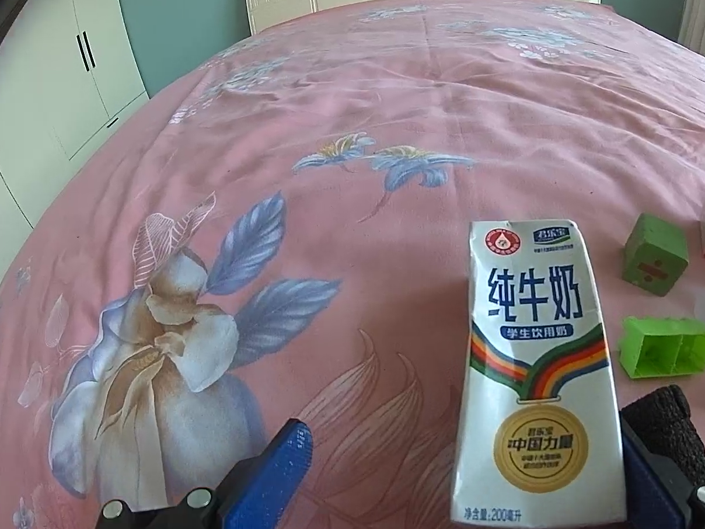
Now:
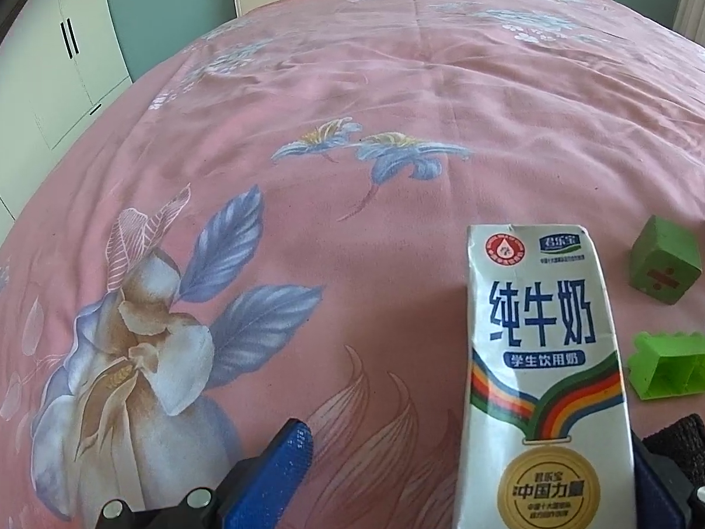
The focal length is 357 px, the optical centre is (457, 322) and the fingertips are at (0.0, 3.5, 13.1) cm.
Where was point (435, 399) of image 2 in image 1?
[439, 376]
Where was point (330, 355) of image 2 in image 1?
[345, 337]
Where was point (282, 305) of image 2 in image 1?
[303, 295]
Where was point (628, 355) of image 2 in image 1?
[618, 337]
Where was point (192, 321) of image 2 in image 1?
[218, 311]
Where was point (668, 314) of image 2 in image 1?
[659, 304]
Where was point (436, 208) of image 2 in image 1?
[443, 211]
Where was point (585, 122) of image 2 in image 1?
[583, 133]
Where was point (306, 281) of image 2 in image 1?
[325, 275]
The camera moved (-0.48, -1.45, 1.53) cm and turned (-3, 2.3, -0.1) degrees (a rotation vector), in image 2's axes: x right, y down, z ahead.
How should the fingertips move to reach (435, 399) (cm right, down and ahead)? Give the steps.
Same point in image 1: (439, 376)
Lens distortion: small
With the camera's turn undone = (439, 376) rotated by (3, -2.3, 0.1) degrees = (425, 357)
Parallax in y = 357 - 399 = -42 px
Pixels from centre = 357 - 322 = 35 px
Depth = (focal length · move down - pixels from centre · move ahead) / parallax = (357 · (-1.45) - 35 · 1.53) / (-42) = (-517.65 - 53.55) / (-42) = -571.2 / (-42) = 13.6 cm
Right of the camera = (x - centre x) · depth / focal length = (435 - 457) · 13.6 / 357 = -0.8 cm
Down from the camera = (y - centre y) · depth / focal length = (399 - 322) · 13.6 / 357 = 2.9 cm
Offset = (right, down, depth) - fingertips = (-0.8, 2.9, 13.6) - (0.0, 3.5, 13.1) = (-0.8, -0.6, 0.5) cm
Between the fingers? maybe
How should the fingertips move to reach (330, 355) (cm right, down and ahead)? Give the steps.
Same point in image 1: (345, 337)
Lens distortion: small
With the camera's turn undone = (345, 337) rotated by (3, -2.3, 0.1) degrees = (329, 318)
Parallax in y = 318 - 355 = -37 px
Pixels from centre = 318 - 322 = -4 px
Depth = (focal length · move down - pixels from centre · move ahead) / parallax = (357 · (-1.45) - (-4) · 1.53) / (-37) = (-517.65 - (-6.12)) / (-37) = -511.53 / (-37) = 13.8 cm
Right of the camera ≈ -5.1 cm
Down from the camera ≈ 1.3 cm
Offset = (right, down, depth) - fingertips = (-5.1, 1.3, 13.8) - (0.0, 3.5, 13.1) = (-5.1, -2.2, 0.7) cm
Between the fingers? no
